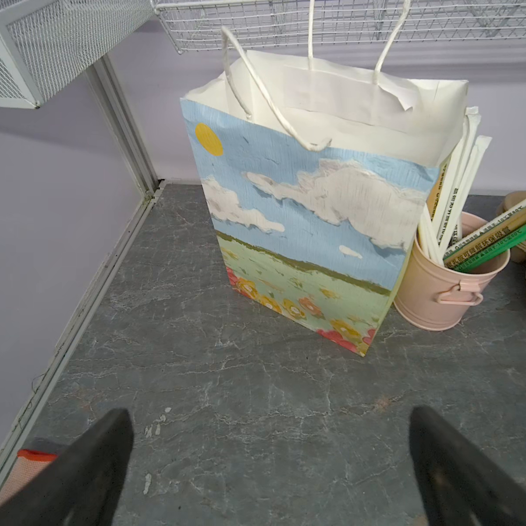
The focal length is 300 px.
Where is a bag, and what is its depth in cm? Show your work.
Location: (338, 212)
Endpoints: (185, 95), (427, 195)
Apparent size = sqrt((427 - 185)^2 + (195 - 95)^2) = 262 px
Actual size ≈ 20.5 cm
Depth = focal length * actual size / apparent size = 300 * 20.5 / 262 = 23.5 cm
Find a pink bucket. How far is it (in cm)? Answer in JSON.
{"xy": [438, 293], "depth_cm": 33.6}
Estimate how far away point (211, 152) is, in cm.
26.9
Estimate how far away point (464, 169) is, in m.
0.325
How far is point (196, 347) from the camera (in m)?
0.407
